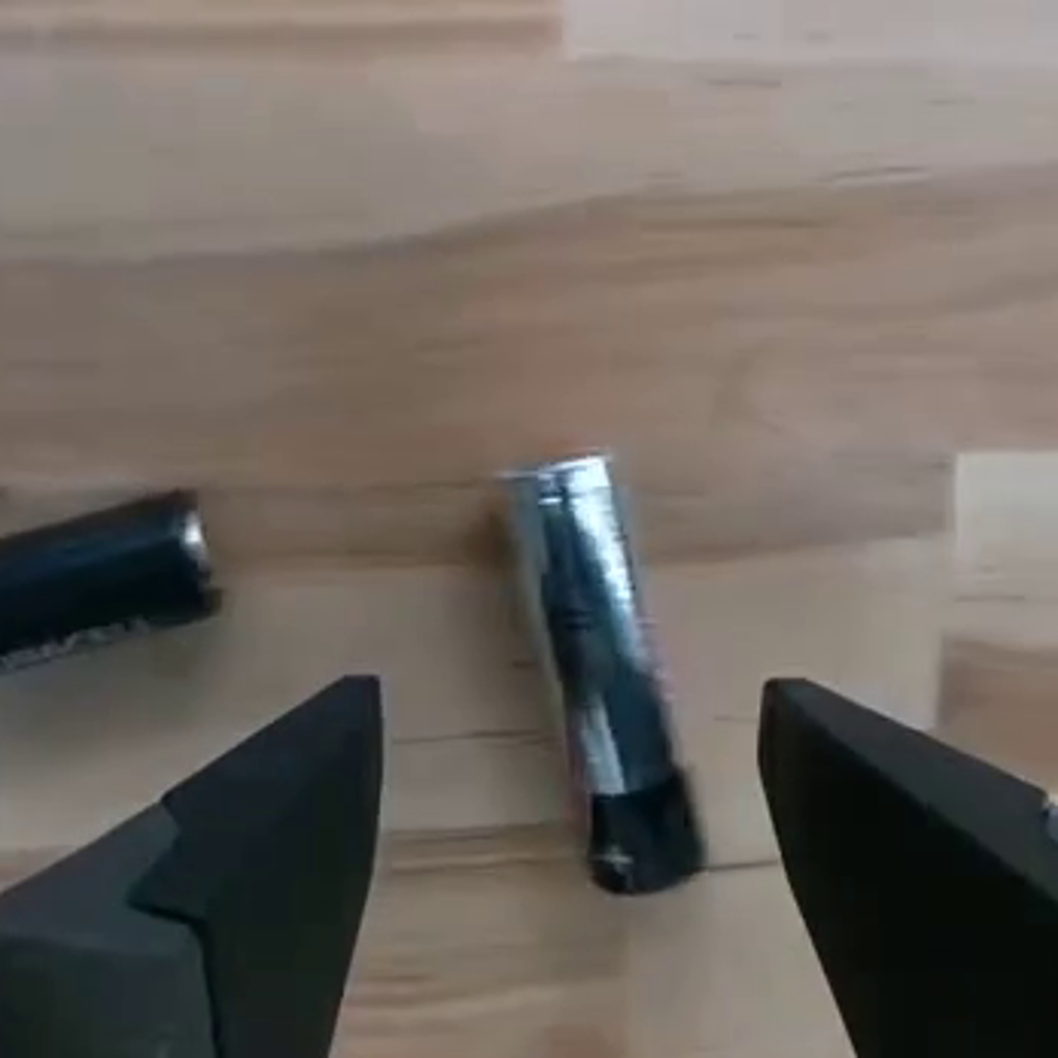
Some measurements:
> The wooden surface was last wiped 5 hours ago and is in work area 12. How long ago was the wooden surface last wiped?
5 hours ago
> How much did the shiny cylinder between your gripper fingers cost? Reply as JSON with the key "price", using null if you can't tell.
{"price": null}
> In this picture, how far from the camera is the silvery battery at <603, 661>? Round it.
0.11m
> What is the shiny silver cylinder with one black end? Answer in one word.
Battery
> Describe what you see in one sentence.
Two batteries, one silver with a black end and one mostly dark and partly out of view, lie on a wooden surface with my two black gripper fingers in the foreground.
